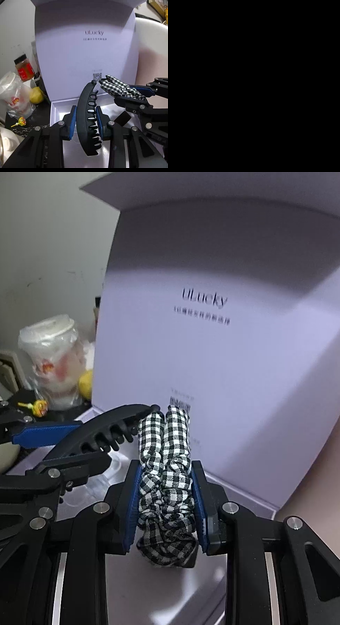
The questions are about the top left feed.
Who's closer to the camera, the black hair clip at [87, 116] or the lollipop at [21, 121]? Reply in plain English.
Of the black hair clip at [87, 116] and the lollipop at [21, 121], the one in front from the camera's view is the black hair clip.
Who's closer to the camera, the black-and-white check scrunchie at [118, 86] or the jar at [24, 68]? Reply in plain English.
Of the black-and-white check scrunchie at [118, 86] and the jar at [24, 68], the one in front from the camera's view is the black-and-white check scrunchie.
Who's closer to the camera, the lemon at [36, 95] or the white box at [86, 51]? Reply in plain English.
Of the lemon at [36, 95] and the white box at [86, 51], the one in front from the camera's view is the white box.
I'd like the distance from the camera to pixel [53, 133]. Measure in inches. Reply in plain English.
In camera coordinates, pixel [53, 133] has a depth of 2.4in.
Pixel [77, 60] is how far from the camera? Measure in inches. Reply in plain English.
Relative to the camera, pixel [77, 60] sits at a depth of 5.6in.
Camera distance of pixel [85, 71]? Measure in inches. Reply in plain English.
The camera sees pixel [85, 71] at a depth of 6.0in.
